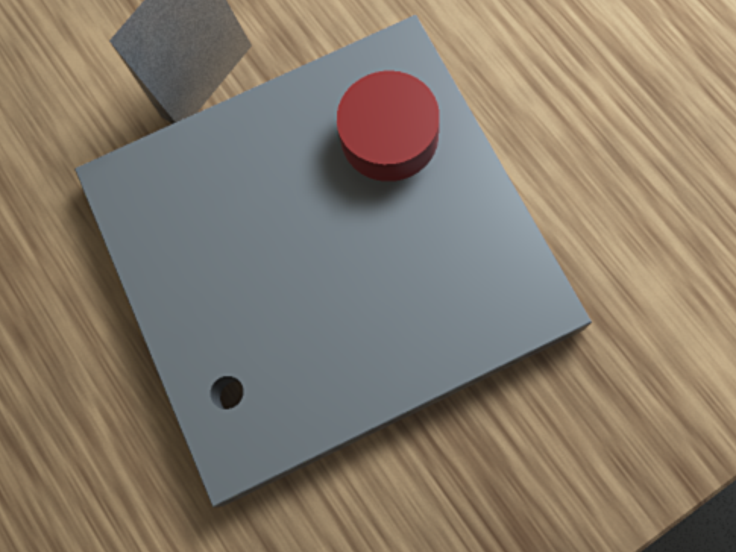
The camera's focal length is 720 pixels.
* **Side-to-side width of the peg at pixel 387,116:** 4.8 cm
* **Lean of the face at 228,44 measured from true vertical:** 13 degrees
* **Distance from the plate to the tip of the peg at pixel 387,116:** 1.9 cm
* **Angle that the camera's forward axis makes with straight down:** 18 degrees
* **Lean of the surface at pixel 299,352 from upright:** 90 degrees
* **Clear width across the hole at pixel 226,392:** 1.6 cm
